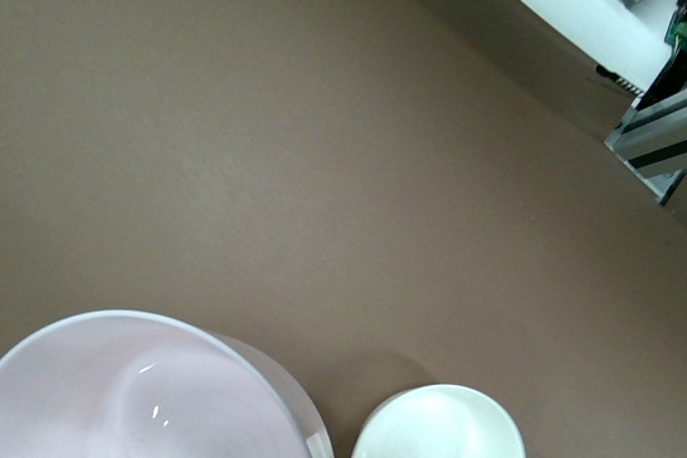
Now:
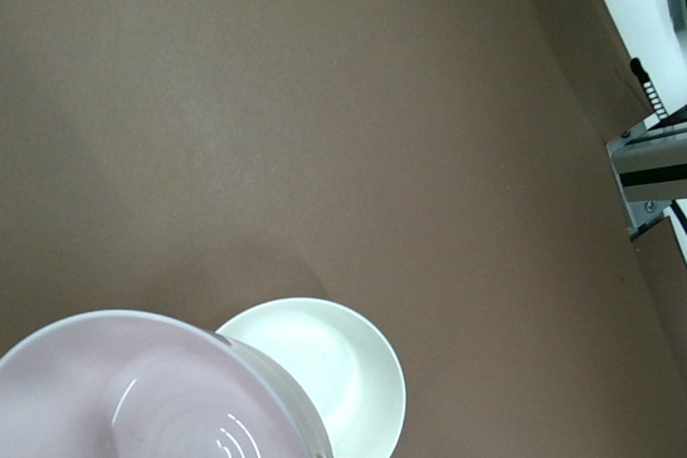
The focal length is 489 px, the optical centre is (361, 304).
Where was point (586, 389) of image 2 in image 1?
[676, 349]
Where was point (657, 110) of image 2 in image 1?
[638, 94]
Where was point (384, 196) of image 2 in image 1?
[436, 275]
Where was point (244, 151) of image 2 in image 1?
[319, 293]
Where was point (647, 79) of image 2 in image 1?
[617, 76]
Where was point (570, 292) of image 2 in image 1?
[625, 276]
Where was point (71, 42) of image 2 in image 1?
[176, 276]
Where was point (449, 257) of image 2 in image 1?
[508, 296]
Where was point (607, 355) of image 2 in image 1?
[682, 313]
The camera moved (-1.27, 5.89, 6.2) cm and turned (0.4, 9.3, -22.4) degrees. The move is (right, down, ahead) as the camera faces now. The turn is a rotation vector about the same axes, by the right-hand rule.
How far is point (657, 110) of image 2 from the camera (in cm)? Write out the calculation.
Match in image 1: (638, 94)
Lens distortion: small
With the camera's turn undone = (638, 94) rotated by (-0.4, -9.3, 22.4) degrees = (594, 212)
Shift in y = 212 − 110 = 102 px
Pixels from centre = 212 − 304 = -92 px
Depth = (focal length × move down − pixels from centre × move ahead) ÷ shift = (489 × 5.89 − (-92) × 6.2) ÷ 102 = (2880.21 − (-570.4)) ÷ 102 = 3450.61 ÷ 102 = 33.8 cm
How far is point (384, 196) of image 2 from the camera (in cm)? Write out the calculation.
Match in image 1: (436, 275)
Lens distortion: small
With the camera's turn undone = (436, 275) rotated by (-0.4, -9.3, 22.4) degrees = (363, 294)
Shift in y = 294 − 196 = 98 px
Pixels from centre = 294 − 304 = -10 px
Depth = (focal length × move down − pixels from centre × move ahead) ÷ shift = (489 × 5.89 − (-10) × 6.2) ÷ 98 = (2880.21 − (-62)) ÷ 98 = 2942.21 ÷ 98 = 30.0 cm
